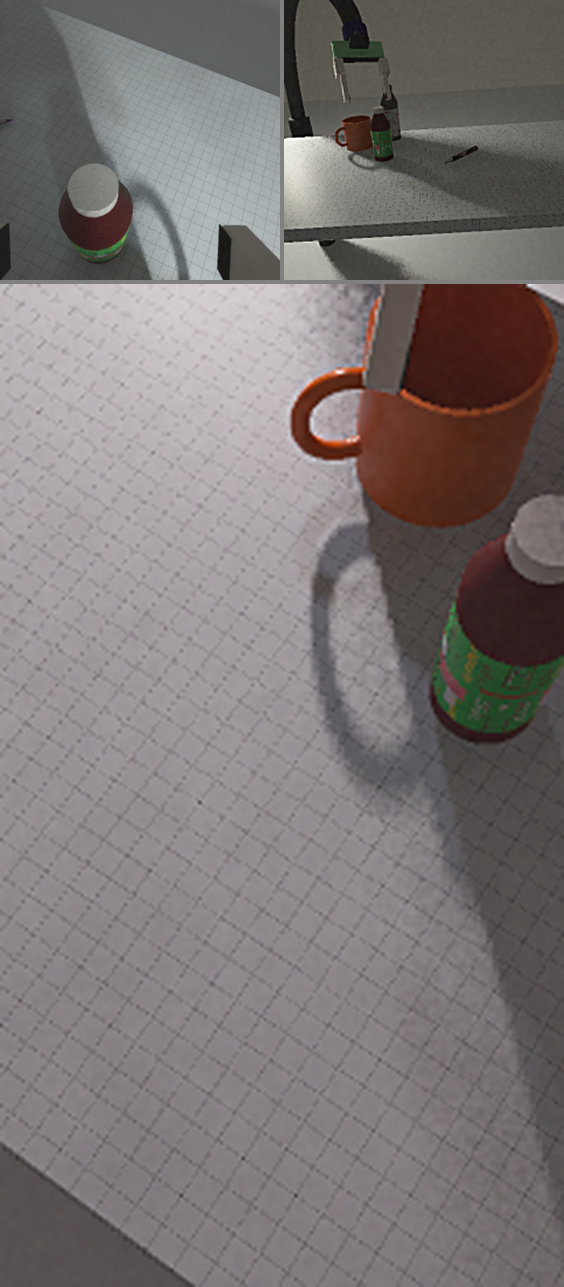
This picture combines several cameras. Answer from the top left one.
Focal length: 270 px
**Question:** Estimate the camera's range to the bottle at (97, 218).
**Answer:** About 17.0cm.

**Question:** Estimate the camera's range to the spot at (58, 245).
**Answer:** About 27.8cm.

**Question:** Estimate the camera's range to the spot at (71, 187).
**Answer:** About 15.9cm.

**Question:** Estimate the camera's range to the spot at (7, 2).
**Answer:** About 46.6cm.

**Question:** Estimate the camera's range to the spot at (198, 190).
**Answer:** About 32.4cm.

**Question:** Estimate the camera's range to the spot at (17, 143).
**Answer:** About 33.2cm.

